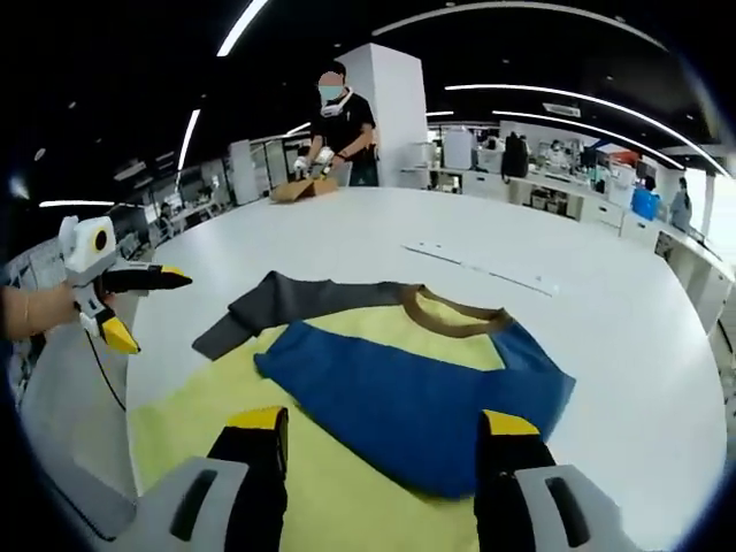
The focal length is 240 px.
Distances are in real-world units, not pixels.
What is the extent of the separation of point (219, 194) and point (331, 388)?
579.6 cm

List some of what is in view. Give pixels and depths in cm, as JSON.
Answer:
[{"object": "tape strips", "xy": [477, 267], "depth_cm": 38.8}, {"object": "blue sleeve", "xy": [414, 403], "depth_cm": 19.1}, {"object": "garment", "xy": [380, 483], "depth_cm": 13.2}, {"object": "bench", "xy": [380, 230], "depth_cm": 57.9}, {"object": "collar", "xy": [454, 313], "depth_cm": 28.9}, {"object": "grey sleeve", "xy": [299, 301], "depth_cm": 34.3}]

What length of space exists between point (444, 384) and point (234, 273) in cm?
48.4

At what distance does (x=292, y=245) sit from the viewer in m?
0.563

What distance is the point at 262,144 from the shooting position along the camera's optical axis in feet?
14.263

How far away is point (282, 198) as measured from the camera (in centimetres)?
116.1

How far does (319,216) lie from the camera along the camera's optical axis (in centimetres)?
76.6

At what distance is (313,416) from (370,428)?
0.050 metres

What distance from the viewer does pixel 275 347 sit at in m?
0.256

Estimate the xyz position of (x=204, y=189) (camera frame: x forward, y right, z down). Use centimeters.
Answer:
(394.7, -380.3, -238.1)

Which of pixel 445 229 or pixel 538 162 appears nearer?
pixel 445 229

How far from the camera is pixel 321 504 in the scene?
12.0 centimetres

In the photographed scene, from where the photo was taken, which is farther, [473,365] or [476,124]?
[476,124]

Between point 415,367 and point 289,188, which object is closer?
point 415,367

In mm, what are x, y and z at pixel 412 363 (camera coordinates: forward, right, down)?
(229, 33, 64)

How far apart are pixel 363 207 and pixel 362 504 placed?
0.825 metres

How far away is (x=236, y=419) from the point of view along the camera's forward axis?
0.082m

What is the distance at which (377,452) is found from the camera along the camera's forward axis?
157 millimetres
